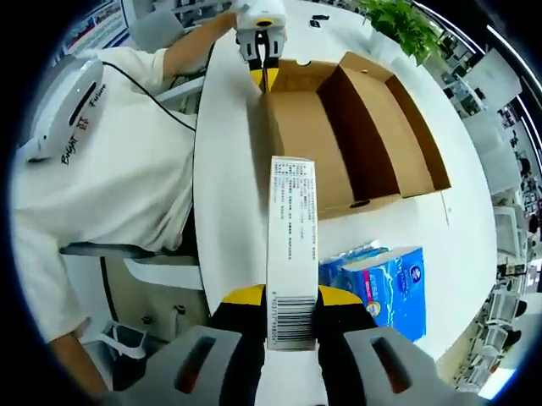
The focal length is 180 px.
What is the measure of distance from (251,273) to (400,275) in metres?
0.201

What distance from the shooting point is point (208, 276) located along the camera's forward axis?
0.239m

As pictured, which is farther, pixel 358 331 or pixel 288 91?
pixel 288 91

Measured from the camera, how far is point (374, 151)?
0.252m

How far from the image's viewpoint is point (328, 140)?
31.8 cm

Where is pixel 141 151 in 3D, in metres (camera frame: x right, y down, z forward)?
(-0.250, -0.095, 0.224)

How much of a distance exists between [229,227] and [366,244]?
0.231 meters

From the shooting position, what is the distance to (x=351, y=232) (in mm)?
286

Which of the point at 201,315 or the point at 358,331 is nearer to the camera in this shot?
the point at 358,331

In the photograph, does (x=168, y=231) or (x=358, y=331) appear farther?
(x=168, y=231)

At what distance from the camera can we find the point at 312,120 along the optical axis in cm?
32.6

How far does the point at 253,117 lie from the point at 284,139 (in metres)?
0.080

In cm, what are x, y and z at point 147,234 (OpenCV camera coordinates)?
(-28.8, 5.9, 28.8)

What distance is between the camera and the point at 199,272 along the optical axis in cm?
31.0

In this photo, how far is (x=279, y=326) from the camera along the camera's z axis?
0.263ft

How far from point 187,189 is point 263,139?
175 mm

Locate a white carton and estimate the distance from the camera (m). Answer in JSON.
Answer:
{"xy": [292, 245], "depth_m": 0.094}

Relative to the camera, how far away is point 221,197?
269 millimetres
